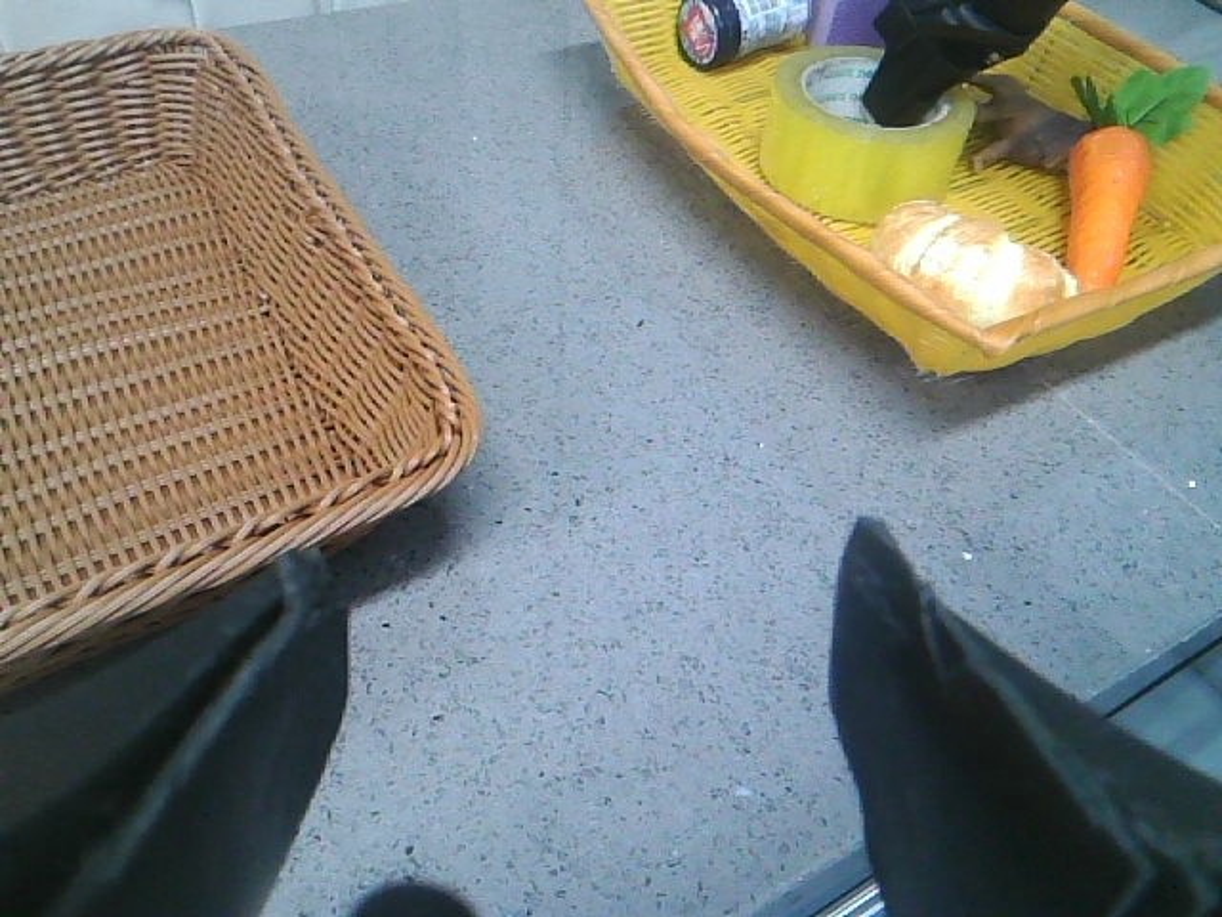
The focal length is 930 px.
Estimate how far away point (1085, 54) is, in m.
0.570
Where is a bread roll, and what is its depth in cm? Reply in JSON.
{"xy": [961, 258], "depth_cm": 41.1}
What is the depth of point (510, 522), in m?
0.367
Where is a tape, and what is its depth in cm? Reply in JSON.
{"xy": [846, 167], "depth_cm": 49.4}
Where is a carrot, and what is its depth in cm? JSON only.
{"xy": [1142, 115], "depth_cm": 53.1}
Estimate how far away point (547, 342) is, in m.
0.443
